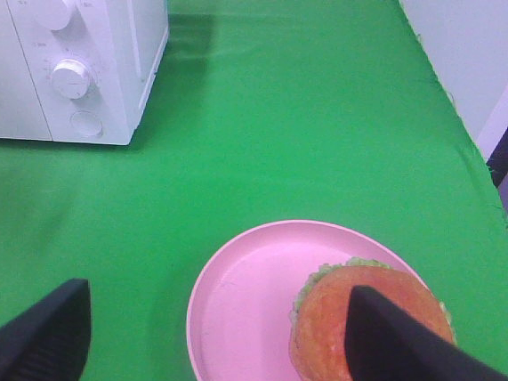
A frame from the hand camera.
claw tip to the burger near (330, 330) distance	7.0 inches.
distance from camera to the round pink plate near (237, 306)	14.6 inches.
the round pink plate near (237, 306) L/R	Right.
